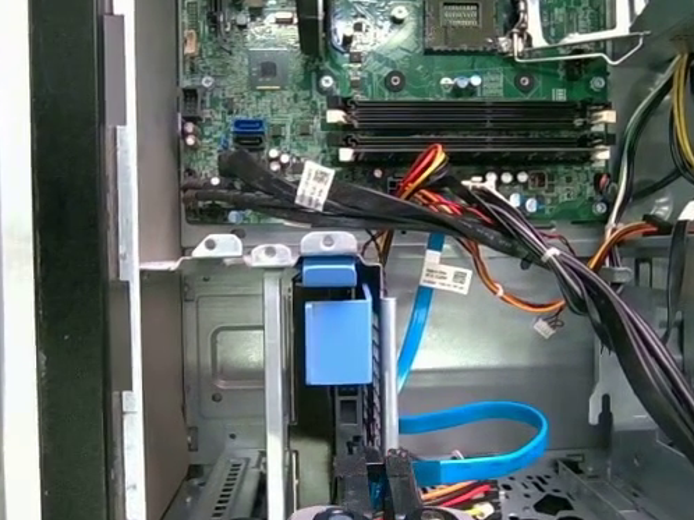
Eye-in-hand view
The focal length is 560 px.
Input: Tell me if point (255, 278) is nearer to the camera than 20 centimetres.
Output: No
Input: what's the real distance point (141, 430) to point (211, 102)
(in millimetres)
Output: 202 millimetres
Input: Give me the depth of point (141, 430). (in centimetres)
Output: 16.0 centimetres
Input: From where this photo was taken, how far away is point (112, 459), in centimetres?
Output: 15.5 centimetres
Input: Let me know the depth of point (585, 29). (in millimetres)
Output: 314 millimetres
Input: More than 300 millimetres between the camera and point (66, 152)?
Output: No
